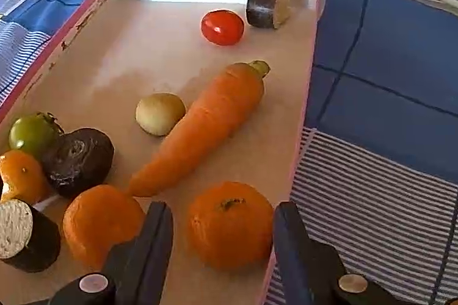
farthest of the red tomato at (221,28) and the dark round fruit at (79,158) = red tomato
the carrot - width (mm) = 24
depth of the carrot (mm) = 208
depth reading for the green tomato at (32,133) (mm) = 203
